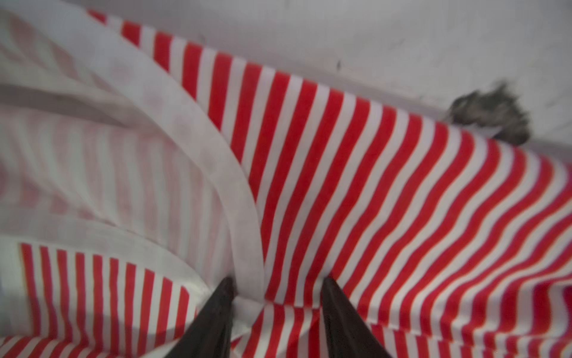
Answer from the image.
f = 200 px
The range from the camera to the surface at (334, 249) is 3.4 inches.
The actual distance between the surface at (403, 109) and the surface at (300, 253) is close to 2.6 inches.
The surface at (221, 103) appears at a camera distance of 2.9 inches.
The camera depth at the surface at (392, 338) is 3.8 inches.
The surface at (77, 122) lies at roughly 3.1 inches from the camera.
Seen from the camera, of the surface at (126, 339) and the surface at (403, 109) the further one is the surface at (126, 339).
The picture puts the surface at (300, 253) at a depth of 3.5 inches.
